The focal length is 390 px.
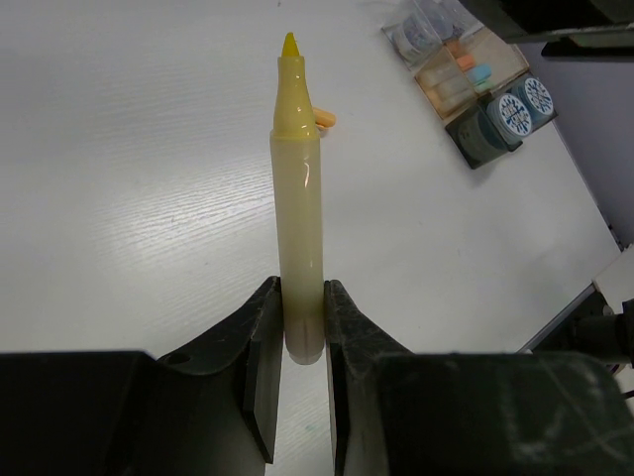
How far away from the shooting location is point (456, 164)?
1.700 feet

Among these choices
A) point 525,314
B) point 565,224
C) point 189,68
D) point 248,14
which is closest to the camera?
point 189,68

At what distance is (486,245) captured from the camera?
50.0cm

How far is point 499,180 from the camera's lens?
0.552m

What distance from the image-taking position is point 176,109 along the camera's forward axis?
35.7 centimetres

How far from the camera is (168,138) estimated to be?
13.62 inches

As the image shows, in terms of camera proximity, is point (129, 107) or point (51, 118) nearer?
point (51, 118)

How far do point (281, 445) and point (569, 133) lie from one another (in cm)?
81.0

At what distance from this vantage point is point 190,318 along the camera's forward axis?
1.021 feet

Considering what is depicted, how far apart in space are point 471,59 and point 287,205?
1.877 feet

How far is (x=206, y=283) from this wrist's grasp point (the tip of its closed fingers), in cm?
19.8

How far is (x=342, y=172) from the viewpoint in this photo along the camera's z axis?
425mm

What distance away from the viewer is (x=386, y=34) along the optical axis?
20.81 inches

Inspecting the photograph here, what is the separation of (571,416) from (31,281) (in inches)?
12.89

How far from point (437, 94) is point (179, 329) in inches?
17.19

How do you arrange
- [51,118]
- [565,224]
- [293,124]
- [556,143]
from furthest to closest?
[556,143] → [565,224] → [51,118] → [293,124]

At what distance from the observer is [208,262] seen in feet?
1.085

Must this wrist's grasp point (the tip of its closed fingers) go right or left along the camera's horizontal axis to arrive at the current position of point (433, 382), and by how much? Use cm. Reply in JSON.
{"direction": "right", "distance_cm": 1.6}

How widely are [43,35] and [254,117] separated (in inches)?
7.32

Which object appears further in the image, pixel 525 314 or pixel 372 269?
pixel 525 314

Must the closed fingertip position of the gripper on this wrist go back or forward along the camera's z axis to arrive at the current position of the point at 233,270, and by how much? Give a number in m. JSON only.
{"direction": "forward", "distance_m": 0.189}

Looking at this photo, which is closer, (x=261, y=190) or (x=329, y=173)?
(x=261, y=190)

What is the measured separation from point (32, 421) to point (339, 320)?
73 mm

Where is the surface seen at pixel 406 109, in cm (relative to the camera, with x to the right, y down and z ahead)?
(11.3, -17.5, 50.4)

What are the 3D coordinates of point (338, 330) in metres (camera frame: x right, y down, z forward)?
(0.004, 0.021, 0.093)

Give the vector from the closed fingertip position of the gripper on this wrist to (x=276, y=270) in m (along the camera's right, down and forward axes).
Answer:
(-0.034, 0.008, 0.208)

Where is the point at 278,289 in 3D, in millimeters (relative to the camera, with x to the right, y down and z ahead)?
(-14, 15, 131)
